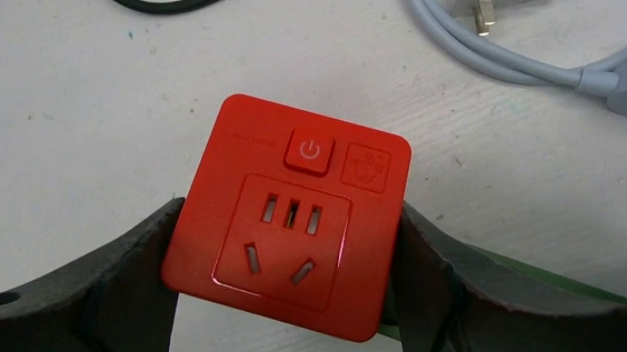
If the picture loses rows of pixels from its bottom, does the red adapter plug outlast the red button near (309,153)? -> no
If the red adapter plug and the red button near (309,153) were each packed in a box cut exactly to size, which box would the red adapter plug go into, the smaller box or the bigger box? -> the bigger box
